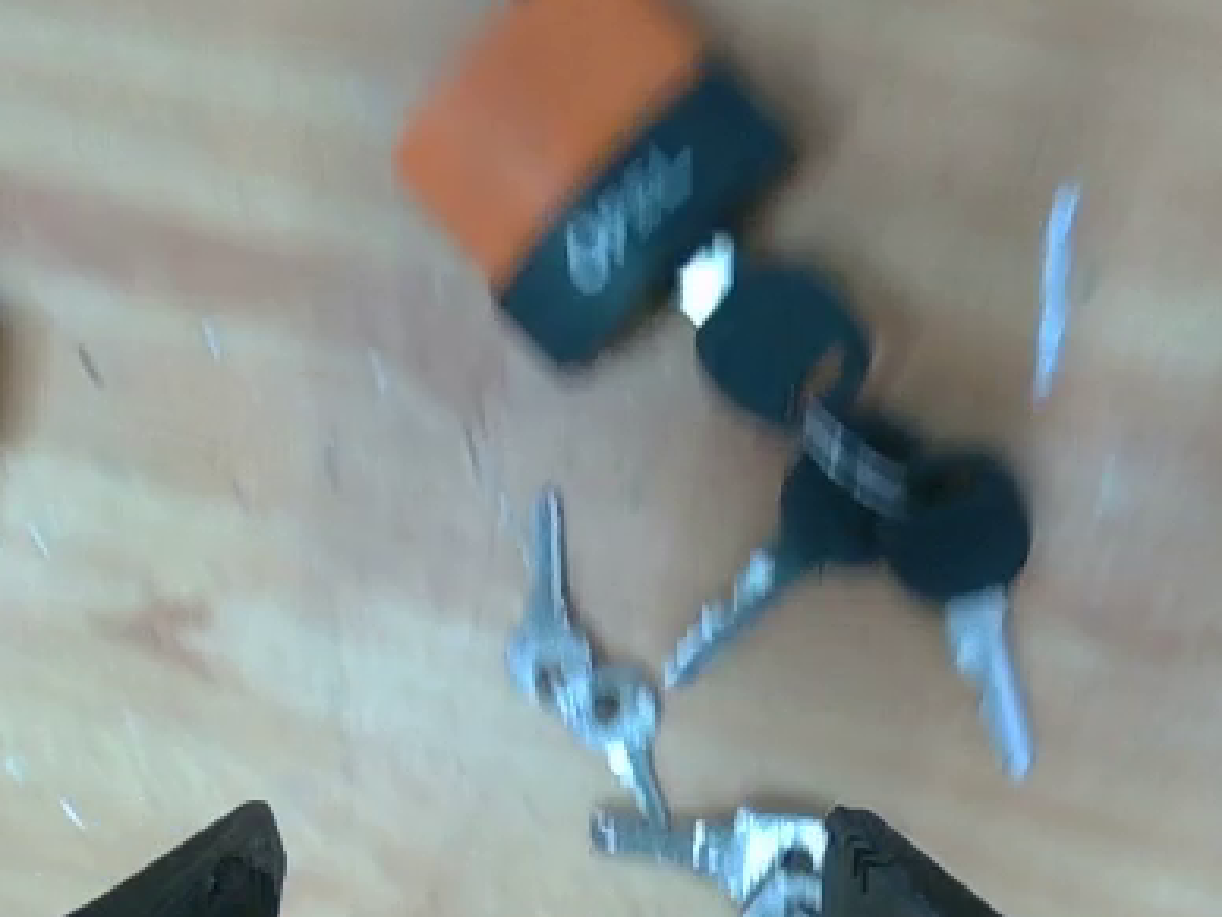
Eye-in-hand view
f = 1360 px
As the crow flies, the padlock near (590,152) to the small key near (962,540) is 8 centimetres.
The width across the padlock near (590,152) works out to 4 centimetres.
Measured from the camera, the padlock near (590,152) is 18 centimetres away.
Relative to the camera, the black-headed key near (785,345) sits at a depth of 19 centimetres.
